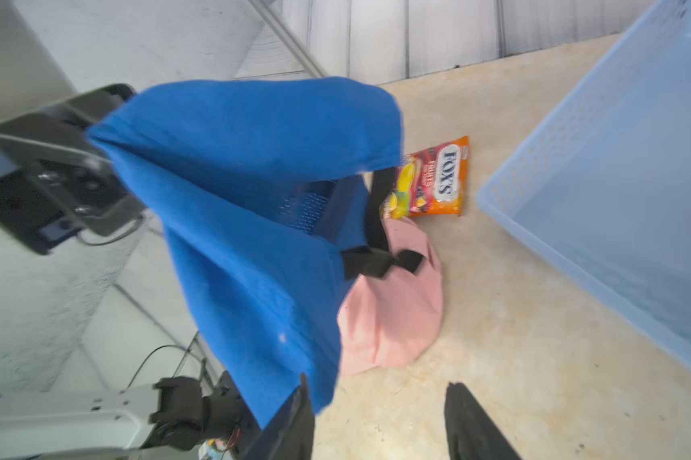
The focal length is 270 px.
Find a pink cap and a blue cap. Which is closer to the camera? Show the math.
Pink cap: pixel (389, 320), depth ≈ 34.0 cm
Blue cap: pixel (250, 187), depth ≈ 12.9 cm
Comparison: 12.9 < 34.0
Closer: blue cap
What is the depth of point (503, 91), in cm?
44.2
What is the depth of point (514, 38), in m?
0.473
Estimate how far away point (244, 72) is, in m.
0.659
